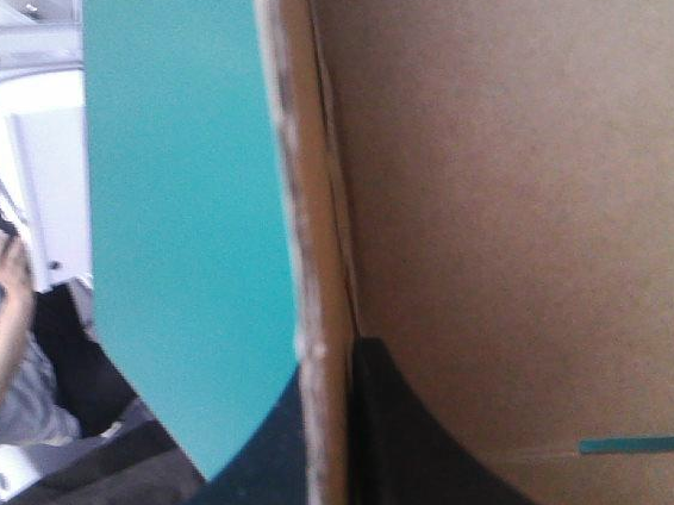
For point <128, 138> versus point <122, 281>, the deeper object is point <122, 281>.
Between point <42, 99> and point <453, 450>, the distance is 144.4 centimeters.
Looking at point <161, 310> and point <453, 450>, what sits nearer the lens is point <453, 450>.
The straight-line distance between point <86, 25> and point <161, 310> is 22.7 centimeters.
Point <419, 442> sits 8.0 centimeters from the camera.
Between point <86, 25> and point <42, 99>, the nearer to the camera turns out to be point <86, 25>.
